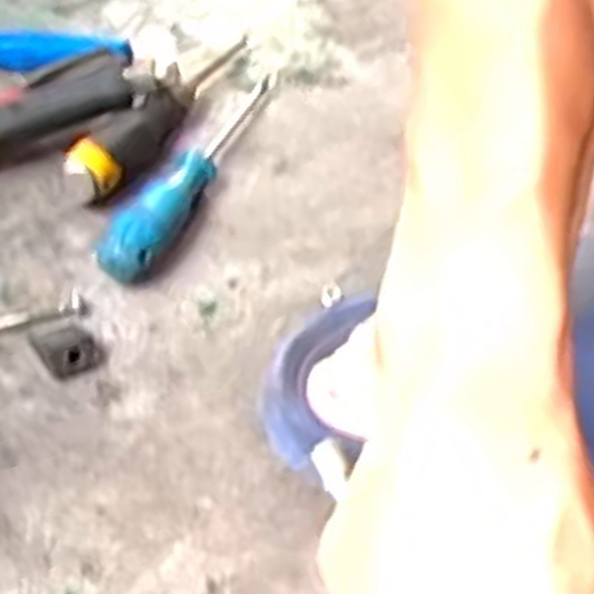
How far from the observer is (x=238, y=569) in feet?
1.285

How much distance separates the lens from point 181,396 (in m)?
0.451

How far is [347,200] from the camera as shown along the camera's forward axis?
56.9 cm

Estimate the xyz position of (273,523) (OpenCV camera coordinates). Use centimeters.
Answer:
(-1.0, 9.0, 41.0)

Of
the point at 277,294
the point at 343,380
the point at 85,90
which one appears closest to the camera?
the point at 343,380

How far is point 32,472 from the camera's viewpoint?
0.411 meters

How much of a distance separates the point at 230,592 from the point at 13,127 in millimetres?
279

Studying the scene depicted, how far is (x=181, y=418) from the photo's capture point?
1.451ft

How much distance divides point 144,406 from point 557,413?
0.214m

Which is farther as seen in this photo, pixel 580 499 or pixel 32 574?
pixel 32 574

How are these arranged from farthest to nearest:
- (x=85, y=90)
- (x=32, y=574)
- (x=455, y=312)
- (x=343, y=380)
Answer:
1. (x=85, y=90)
2. (x=343, y=380)
3. (x=32, y=574)
4. (x=455, y=312)

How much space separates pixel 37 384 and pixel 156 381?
52 mm

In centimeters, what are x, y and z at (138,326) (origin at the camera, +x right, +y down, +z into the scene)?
(-7.4, 1.4, 47.3)

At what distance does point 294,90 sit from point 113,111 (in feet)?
0.427

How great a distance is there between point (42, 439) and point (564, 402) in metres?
0.229

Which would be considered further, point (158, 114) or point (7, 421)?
point (158, 114)

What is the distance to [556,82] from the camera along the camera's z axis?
27.6cm

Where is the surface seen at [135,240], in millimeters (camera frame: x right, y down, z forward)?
(-77, -27, 480)

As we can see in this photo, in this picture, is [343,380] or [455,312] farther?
[343,380]

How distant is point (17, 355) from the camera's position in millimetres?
453

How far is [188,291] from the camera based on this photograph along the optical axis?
0.496m

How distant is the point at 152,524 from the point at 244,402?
75 mm

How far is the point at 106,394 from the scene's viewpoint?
444 millimetres
